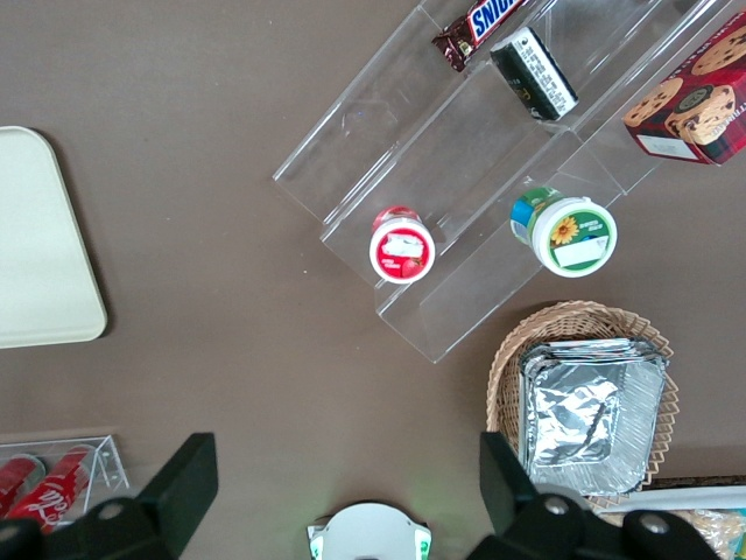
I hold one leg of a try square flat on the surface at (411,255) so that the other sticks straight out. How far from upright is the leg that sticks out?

~4 degrees.

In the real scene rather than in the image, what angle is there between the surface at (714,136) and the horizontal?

~0 degrees.

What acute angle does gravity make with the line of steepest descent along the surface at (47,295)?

~90 degrees.

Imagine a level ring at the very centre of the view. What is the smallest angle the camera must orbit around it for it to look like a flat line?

~71 degrees.

